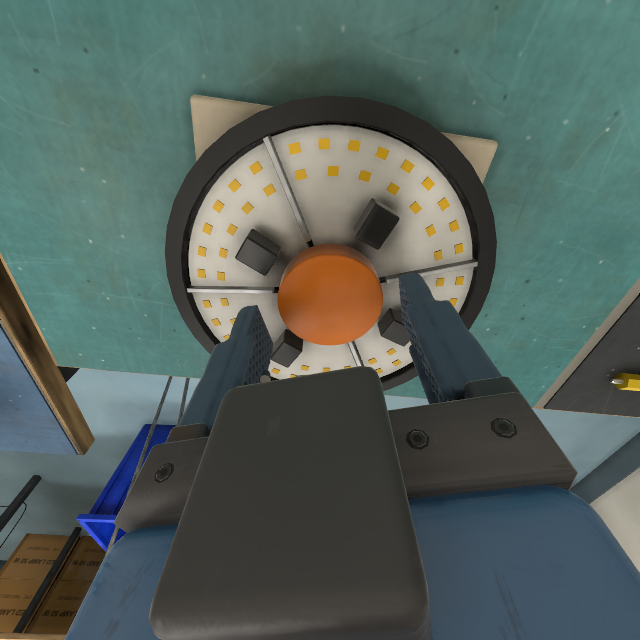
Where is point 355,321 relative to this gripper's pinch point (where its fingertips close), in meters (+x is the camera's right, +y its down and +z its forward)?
(0.014, 0.005, 0.006)

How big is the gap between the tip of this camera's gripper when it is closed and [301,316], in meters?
0.017

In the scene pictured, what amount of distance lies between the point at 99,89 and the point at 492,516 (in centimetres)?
23.7

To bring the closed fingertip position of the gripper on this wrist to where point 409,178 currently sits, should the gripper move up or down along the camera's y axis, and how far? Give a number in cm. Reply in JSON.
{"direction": "up", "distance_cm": 6.3}

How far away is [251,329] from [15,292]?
0.817ft

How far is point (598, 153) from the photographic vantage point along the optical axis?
0.563 feet

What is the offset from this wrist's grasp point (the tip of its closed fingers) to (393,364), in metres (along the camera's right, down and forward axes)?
(0.046, 0.035, 0.049)

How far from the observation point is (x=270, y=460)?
0.044 m

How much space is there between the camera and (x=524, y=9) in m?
0.138

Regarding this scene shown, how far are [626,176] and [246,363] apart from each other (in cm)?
24.7

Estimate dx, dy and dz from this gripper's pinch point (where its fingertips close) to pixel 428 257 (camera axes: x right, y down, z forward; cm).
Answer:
(5.4, -3.0, 0.4)

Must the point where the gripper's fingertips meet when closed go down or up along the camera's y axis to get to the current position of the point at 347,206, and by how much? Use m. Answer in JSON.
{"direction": "up", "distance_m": 0.053}

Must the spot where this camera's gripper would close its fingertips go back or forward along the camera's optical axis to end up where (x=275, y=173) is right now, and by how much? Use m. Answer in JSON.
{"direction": "back", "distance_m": 0.019}

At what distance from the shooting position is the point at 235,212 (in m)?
0.149

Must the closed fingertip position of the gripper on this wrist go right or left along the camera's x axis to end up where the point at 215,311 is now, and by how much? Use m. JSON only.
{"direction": "left", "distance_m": 0.071}

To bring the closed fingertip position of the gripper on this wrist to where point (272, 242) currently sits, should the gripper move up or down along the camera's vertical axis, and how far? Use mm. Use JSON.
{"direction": "up", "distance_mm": 37}

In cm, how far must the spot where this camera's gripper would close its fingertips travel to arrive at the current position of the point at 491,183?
12.9

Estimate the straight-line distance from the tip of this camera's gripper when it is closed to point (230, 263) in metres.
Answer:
0.063

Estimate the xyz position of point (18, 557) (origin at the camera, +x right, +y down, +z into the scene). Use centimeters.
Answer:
(-239.9, 189.0, 234.2)

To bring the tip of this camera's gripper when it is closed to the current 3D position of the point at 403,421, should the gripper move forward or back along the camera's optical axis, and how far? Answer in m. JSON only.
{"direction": "back", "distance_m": 0.090}
